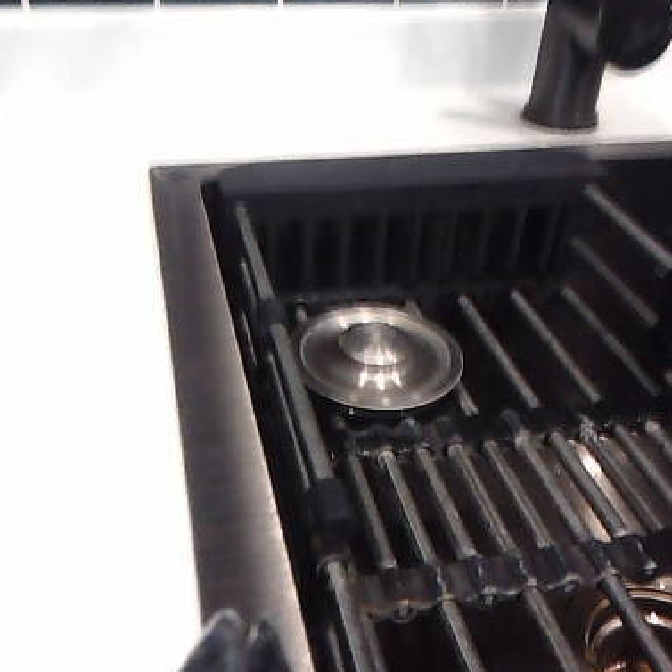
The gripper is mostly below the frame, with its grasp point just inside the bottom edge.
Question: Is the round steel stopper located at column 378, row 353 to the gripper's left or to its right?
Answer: Right.

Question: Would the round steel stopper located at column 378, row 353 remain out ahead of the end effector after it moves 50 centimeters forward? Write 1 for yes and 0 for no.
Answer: 0

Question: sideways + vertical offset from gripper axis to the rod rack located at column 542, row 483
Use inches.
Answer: Right: 3.9 inches, down: 5.7 inches.

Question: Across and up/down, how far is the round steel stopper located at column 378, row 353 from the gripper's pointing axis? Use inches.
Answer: Right: 1.3 inches, down: 4.7 inches.

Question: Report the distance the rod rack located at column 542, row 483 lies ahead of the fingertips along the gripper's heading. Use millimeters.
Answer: 202 millimeters.

